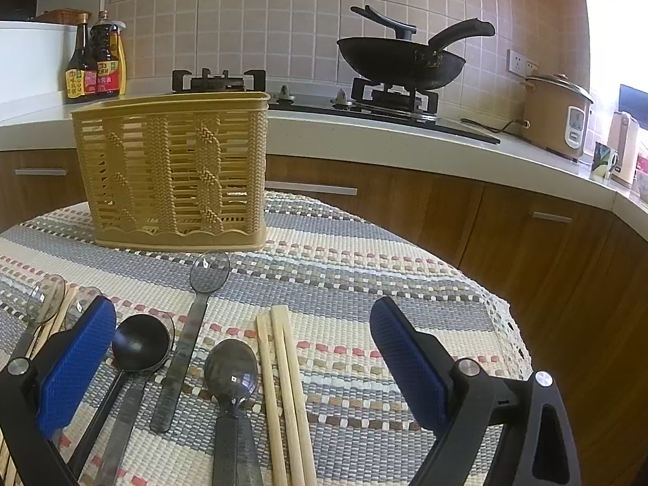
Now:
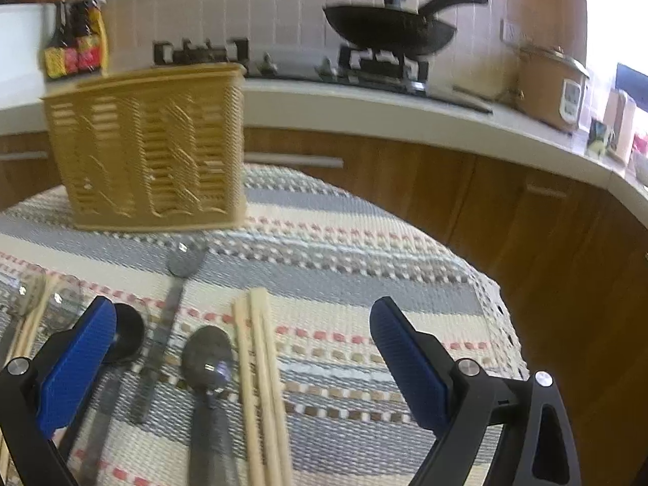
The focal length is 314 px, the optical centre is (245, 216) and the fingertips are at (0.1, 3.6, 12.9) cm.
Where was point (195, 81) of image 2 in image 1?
[224, 105]
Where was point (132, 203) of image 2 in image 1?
[155, 221]
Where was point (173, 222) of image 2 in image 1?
[194, 242]
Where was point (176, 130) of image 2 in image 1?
[203, 151]
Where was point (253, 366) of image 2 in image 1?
[276, 378]
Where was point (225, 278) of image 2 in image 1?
[246, 296]
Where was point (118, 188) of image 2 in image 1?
[141, 206]
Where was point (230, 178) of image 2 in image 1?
[253, 200]
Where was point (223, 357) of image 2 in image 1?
[246, 370]
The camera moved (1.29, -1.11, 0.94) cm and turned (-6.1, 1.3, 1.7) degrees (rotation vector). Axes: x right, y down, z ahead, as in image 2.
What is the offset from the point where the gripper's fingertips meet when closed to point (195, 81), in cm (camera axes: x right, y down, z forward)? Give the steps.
Match in image 1: (224, 105)
Lens distortion: too large to triangulate
Depth ≈ 22.3 cm
Right of the camera ≈ -3.9 cm
Down from the camera ≈ -10.3 cm
From the fingertips = (right, down, depth) - fingertips = (-3.9, -10.3, 22.3) - (0.1, 3.6, 12.9) = (-4.0, -13.9, 9.4) cm
Between the fingers? no
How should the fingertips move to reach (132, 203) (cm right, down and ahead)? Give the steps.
Match in image 1: (155, 221)
Lens distortion: too large to triangulate
Depth ≈ 28.2 cm
Right of the camera ≈ -10.7 cm
Down from the camera ≈ -1.2 cm
From the fingertips = (right, down, depth) - fingertips = (-10.7, -1.2, 28.2) - (0.1, 3.6, 12.9) = (-10.8, -4.8, 15.3) cm
Between the fingers? no
